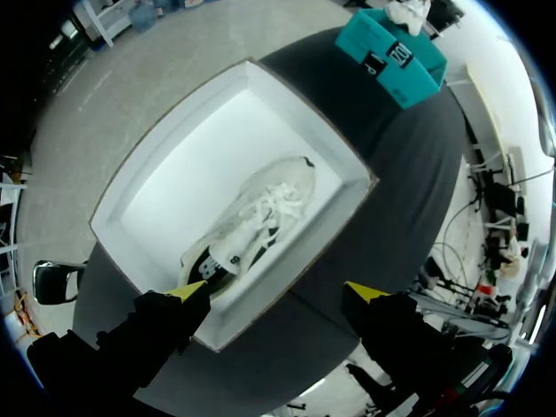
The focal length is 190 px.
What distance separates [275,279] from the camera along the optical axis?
0.912 feet

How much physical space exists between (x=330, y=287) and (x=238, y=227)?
25.2 cm

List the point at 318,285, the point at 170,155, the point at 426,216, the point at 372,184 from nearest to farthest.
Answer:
the point at 372,184
the point at 170,155
the point at 318,285
the point at 426,216

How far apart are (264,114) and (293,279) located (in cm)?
29.8

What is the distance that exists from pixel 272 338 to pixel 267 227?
0.272 meters

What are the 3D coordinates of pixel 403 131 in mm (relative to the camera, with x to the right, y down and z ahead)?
(348, -218, 404)

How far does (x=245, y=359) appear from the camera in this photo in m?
0.325

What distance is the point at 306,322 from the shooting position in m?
0.352

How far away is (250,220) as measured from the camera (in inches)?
9.26

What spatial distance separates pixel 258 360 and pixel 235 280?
0.277m

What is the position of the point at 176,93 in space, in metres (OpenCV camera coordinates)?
(-0.694, -0.800, 0.970)

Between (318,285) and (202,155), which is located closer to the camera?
(202,155)

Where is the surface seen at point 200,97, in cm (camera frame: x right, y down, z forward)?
(-12.0, -17.4, 23.7)

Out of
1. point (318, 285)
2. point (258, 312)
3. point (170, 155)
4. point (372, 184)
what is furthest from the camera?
point (318, 285)

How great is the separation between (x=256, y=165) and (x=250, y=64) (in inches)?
7.21

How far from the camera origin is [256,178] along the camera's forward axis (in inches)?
11.22

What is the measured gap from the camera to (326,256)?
0.358 m

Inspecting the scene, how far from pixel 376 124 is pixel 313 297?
0.430 meters

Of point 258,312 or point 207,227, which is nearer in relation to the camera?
point 258,312

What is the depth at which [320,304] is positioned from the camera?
0.358m

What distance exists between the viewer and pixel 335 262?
0.363 m

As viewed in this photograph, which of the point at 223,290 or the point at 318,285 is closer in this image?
the point at 223,290

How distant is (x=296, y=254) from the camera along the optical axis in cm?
29.5
